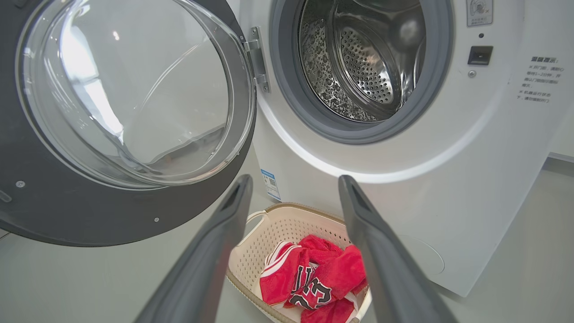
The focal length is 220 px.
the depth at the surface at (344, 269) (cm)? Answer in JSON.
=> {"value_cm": 42.7}
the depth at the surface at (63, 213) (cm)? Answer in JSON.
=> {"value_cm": 26.1}
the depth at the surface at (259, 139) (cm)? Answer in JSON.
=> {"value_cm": 64.6}
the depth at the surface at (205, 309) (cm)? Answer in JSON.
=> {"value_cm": 6.3}
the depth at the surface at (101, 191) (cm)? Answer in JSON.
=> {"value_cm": 29.4}
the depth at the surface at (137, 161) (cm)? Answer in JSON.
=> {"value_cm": 30.9}
